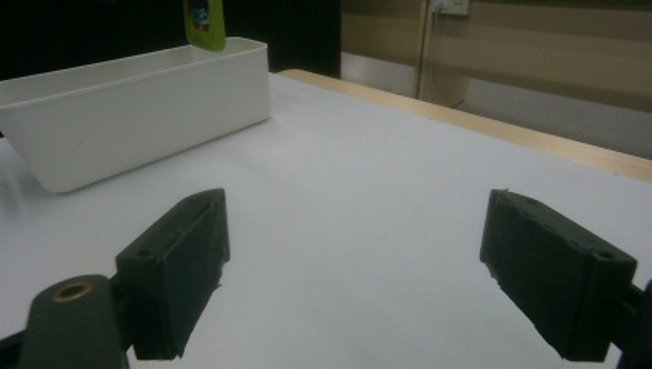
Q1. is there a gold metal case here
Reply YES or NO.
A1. NO

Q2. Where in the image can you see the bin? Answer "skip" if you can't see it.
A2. (131, 108)

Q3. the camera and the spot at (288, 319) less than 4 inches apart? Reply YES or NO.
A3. NO

